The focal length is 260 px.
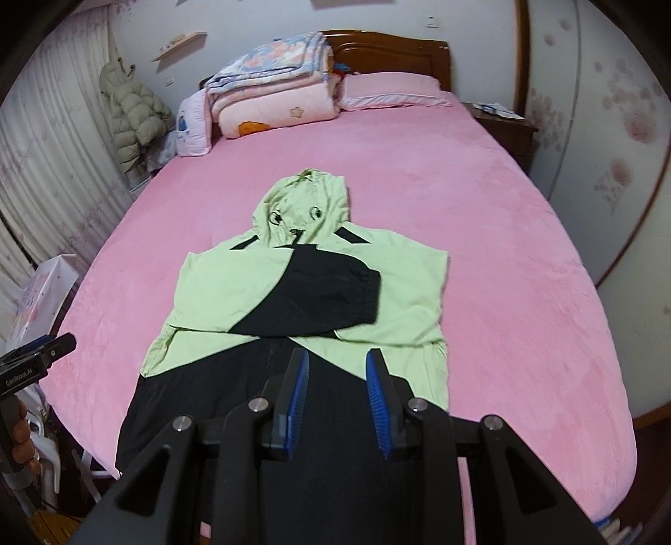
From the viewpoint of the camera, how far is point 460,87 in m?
1.207

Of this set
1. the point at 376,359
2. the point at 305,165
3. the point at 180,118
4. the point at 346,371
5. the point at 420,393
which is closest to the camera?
the point at 376,359

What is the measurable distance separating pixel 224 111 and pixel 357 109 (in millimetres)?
716

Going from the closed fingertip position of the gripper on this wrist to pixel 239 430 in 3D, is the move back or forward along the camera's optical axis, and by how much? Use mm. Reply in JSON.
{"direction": "back", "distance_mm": 66}

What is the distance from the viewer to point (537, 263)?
42.4 centimetres

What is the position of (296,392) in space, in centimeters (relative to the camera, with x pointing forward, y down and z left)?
(8.6, 3.7, 1.5)

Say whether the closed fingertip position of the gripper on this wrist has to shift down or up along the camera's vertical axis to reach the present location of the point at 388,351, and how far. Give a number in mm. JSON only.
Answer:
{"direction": "down", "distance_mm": 59}

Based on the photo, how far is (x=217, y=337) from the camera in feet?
1.396

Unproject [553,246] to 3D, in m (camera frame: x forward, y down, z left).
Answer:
(0.444, -0.101, -0.512)

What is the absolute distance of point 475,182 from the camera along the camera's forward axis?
2.005ft

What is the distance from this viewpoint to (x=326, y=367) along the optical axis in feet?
1.230

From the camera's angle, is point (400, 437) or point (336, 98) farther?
point (336, 98)

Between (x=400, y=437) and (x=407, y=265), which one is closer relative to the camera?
(x=400, y=437)

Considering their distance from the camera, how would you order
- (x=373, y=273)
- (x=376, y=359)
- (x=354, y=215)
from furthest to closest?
(x=354, y=215), (x=373, y=273), (x=376, y=359)

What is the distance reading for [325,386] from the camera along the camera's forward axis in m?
0.353

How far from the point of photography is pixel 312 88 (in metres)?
0.922

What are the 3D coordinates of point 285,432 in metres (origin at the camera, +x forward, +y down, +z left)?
(0.068, 0.043, 0.016)

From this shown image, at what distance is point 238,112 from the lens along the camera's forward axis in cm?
100.3

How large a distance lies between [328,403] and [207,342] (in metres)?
0.249

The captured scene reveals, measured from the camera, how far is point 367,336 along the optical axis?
1.301 feet

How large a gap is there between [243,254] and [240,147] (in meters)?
0.800

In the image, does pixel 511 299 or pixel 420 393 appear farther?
pixel 511 299

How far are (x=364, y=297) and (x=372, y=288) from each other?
0.074ft

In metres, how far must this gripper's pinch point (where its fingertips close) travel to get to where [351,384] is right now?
0.245

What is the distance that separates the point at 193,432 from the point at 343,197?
584 mm

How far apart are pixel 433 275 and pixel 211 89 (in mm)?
1348

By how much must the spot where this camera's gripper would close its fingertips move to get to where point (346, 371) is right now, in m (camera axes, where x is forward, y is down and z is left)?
(0.240, 0.086, -0.012)
